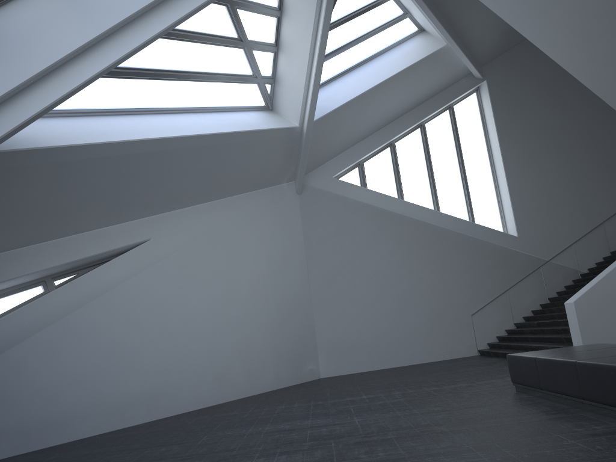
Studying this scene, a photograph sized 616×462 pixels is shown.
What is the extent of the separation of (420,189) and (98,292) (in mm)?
11863

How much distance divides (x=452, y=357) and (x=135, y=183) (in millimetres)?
11152

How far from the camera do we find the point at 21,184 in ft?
27.8

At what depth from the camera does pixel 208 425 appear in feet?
28.9

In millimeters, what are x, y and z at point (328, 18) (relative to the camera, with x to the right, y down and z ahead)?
(484, -4961, 12445)

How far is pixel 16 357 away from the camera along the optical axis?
8.39 meters

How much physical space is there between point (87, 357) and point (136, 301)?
150 centimetres

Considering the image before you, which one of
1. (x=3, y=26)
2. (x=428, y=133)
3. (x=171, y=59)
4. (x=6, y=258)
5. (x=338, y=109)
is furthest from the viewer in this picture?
(x=428, y=133)

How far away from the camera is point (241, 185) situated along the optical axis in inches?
555

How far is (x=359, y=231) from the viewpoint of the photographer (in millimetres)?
16860

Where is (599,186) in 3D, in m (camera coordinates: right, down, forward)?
(10.77, -1.66, 19.71)

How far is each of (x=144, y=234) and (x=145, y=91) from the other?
297 centimetres

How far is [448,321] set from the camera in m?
17.0

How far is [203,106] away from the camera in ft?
41.8

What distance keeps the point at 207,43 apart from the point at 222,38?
1.52ft

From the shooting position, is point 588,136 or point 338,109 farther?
point 588,136

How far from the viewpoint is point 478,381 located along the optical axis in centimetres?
1023

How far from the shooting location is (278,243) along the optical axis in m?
15.1

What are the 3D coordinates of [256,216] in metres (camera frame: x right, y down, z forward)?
(-1.40, -0.40, 14.53)

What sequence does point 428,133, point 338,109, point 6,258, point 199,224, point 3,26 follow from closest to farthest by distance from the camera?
point 3,26 < point 6,258 < point 199,224 < point 338,109 < point 428,133

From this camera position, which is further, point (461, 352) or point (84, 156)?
point (461, 352)

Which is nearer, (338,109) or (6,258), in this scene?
(6,258)

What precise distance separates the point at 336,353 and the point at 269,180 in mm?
5475
